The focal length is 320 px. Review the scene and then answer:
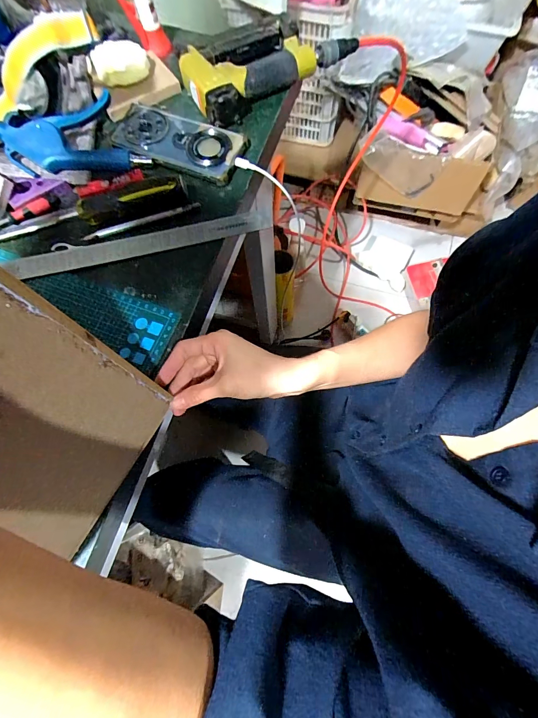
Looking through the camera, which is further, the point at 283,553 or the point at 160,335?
the point at 283,553

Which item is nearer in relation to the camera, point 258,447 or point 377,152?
point 258,447

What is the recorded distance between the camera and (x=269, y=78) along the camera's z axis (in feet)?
1.524

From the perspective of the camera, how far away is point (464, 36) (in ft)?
2.966

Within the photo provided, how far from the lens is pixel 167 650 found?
141 mm

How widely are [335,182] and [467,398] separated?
3.995 ft

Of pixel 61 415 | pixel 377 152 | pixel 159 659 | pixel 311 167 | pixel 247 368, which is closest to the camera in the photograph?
pixel 159 659

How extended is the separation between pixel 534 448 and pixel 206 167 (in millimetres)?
446

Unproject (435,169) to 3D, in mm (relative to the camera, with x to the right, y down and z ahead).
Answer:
(497, -553, 975)

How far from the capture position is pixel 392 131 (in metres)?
0.950

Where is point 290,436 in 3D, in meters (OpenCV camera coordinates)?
(0.039, 0.136, 0.536)

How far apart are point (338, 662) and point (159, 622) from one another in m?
0.095

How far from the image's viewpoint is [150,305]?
370 mm

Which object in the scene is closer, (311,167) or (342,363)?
(342,363)

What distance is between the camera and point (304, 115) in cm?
119.9

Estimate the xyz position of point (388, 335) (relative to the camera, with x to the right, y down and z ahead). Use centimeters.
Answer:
(14.5, -2.5, 37.8)

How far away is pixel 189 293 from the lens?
14.83 inches

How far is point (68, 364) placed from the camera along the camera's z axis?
7.16 inches

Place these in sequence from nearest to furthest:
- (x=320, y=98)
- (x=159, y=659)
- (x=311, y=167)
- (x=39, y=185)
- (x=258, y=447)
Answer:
1. (x=159, y=659)
2. (x=39, y=185)
3. (x=258, y=447)
4. (x=320, y=98)
5. (x=311, y=167)

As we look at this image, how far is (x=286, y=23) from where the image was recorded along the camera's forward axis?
50.0 cm

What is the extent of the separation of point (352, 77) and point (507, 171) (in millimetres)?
577

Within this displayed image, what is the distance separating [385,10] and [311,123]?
345mm

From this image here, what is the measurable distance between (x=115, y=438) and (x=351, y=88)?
1151mm
